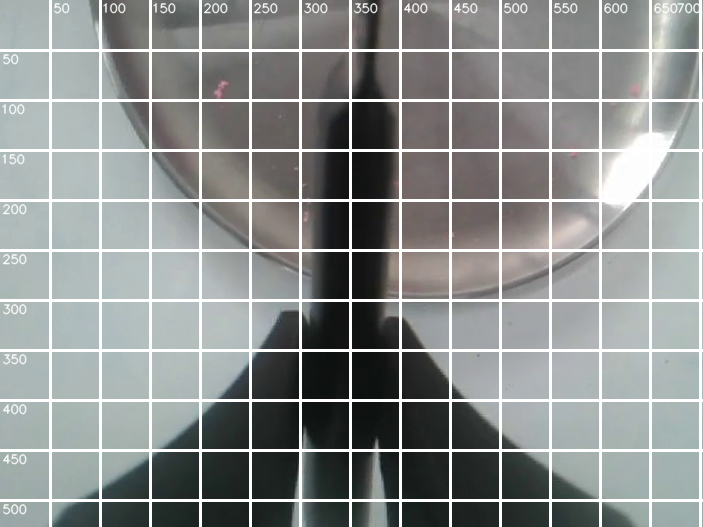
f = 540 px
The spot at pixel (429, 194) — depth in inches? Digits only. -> 9.7
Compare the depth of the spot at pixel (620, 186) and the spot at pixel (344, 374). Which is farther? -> spot at pixel (620, 186)
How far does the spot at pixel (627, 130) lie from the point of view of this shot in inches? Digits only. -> 10.4
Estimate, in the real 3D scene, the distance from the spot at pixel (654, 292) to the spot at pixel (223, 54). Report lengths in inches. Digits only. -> 9.2
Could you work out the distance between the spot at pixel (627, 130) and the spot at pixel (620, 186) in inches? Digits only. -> 1.1
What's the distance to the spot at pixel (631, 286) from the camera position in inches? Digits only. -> 10.6
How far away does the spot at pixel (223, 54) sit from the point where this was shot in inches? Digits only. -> 9.5
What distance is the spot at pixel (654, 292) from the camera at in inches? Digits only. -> 10.6
